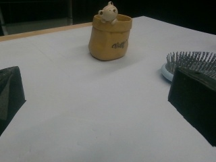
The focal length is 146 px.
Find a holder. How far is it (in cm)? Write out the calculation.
Location: (109, 37)
Endpoints: (92, 28), (129, 35)
Size in pixels = √((129 − 92)² + (35 − 28)²) = 38 px
Physical size ≈ 7.4 cm
Depth = focal length × physical size ÷ size in pixels = 146 × 7.4 ÷ 38 = 28.4 cm
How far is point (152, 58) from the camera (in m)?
0.321
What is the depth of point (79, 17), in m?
1.928
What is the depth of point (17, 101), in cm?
7.9
